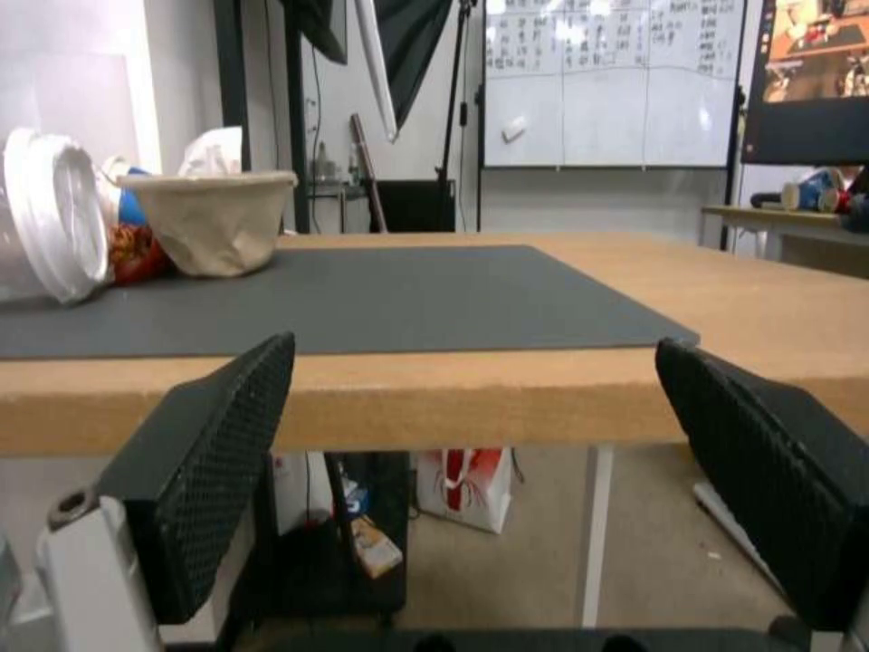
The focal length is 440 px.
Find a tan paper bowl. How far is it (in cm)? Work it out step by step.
Pixel: (215, 225)
Edges: (207, 178), (209, 276)
Size in the image = √((209 - 207)² + (276 - 178)²) = 98 px
Actual size ≈ 8.4 cm
Depth = focal length · actual size / size in the image = 440 · 8.4 / 98 = 37.7 cm
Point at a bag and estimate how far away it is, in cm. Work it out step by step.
Pixel: (463, 483)
Edges: (416, 490), (509, 490)
Size in the image = 509 - 416 = 93 px
Actual size ≈ 30.8 cm
Depth = focal length · actual size / size in the image = 440 · 30.8 / 93 = 145.7 cm
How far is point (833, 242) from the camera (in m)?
1.140
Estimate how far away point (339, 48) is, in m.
1.434
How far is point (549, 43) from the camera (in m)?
2.448
